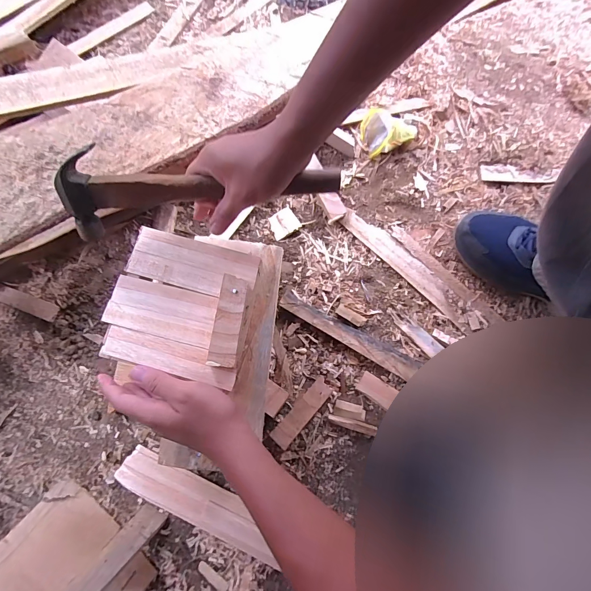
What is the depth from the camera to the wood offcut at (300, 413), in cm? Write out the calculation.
Edges: (325, 382), (275, 443)
Physical size across the line of sight ≈ 11.6 cm
Apparent size = √((325 − 275)² + (443 − 382)²) = 79 px
Focal length ≈ 330 px
Distance from the camera = focal length × physical size / apparent size = 330 × 11.6 / 79 = 48.5 cm
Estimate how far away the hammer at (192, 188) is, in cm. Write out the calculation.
Edges: (75, 224), (340, 170)
Physical size across the line of sight ≈ 28.2 cm
Apparent size = √((340 − 75)² + (224 − 170)²) = 270 px
Distance from the camera = focal length × physical size / apparent size = 330 × 28.2 / 270 = 34.5 cm
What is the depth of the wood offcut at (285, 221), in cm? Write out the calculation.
Edges: (271, 231), (296, 216)
Physical size across the line of sight ≈ 4.8 cm
Apparent size = √((296 − 271)² + (231 − 216)²) = 29 px
Distance from the camera = focal length × physical size / apparent size = 330 × 4.8 / 29 = 54.6 cm
